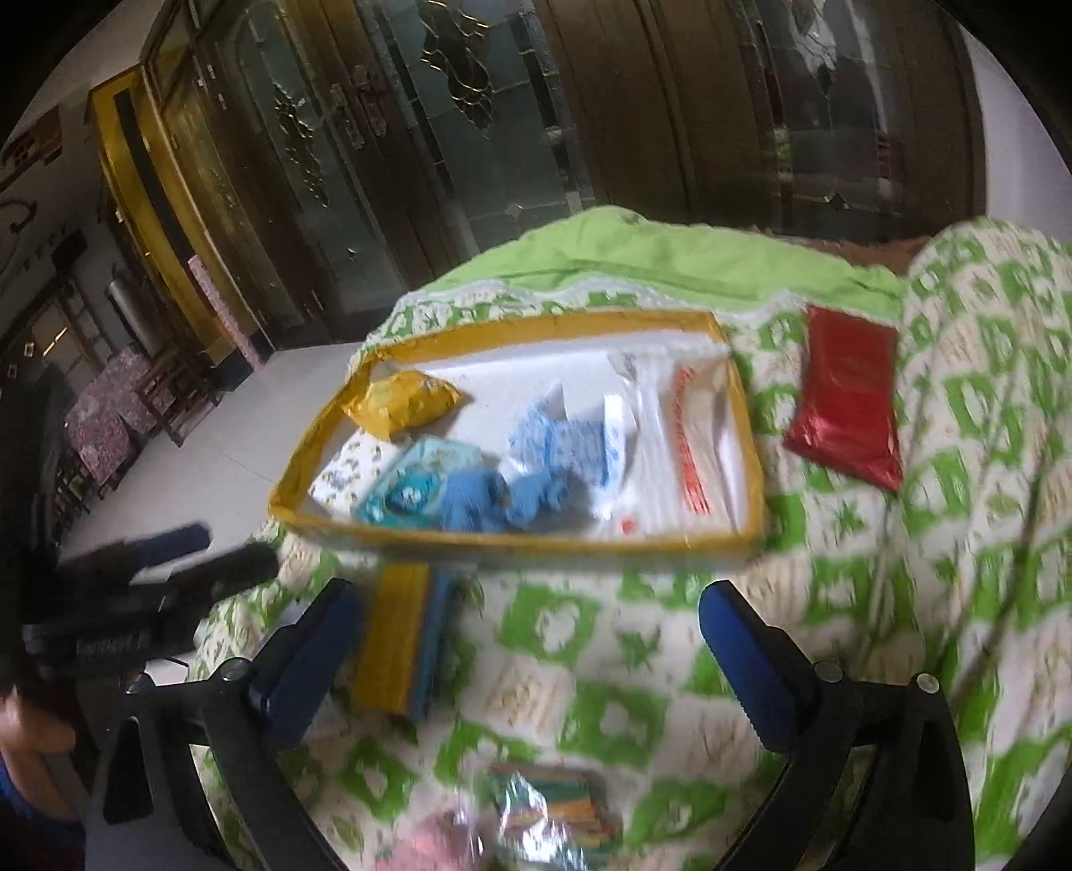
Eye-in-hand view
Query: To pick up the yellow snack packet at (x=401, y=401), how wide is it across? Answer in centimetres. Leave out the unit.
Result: 7.5
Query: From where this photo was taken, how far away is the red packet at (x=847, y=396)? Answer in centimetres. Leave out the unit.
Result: 19.4
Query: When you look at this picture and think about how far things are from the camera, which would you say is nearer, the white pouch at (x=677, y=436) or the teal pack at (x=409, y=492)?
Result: white pouch
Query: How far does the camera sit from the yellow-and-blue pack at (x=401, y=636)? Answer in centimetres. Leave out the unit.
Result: 18.2
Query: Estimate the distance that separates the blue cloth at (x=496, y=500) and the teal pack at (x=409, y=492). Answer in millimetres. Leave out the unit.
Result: 74
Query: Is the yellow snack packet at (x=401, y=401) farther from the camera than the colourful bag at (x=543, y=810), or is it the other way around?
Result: yellow snack packet
